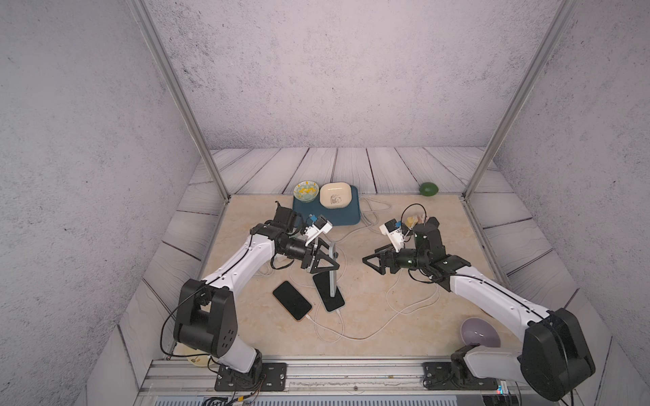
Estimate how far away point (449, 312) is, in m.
0.877
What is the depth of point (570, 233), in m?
0.736
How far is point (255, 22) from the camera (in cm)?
75.4
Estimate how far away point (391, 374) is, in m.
0.759
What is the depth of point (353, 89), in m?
0.903
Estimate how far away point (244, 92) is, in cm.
90.7
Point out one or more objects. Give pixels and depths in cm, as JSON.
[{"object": "green avocado", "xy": [427, 188], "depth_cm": 120.9}, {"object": "yellow charger plug", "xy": [411, 221], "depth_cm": 104.2}, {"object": "pink phone charging cable", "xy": [307, 315], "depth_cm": 86.2}, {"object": "patterned small bowl", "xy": [304, 191], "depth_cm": 121.0}, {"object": "purple bowl", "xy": [470, 330], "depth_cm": 79.3}, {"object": "pink case phone", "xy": [296, 304], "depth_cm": 89.2}]
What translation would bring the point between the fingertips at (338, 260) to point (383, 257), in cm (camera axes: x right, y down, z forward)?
12.5, -1.4, -3.4
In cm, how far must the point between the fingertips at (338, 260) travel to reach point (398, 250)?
17.6
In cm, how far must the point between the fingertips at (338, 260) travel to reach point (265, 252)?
23.4
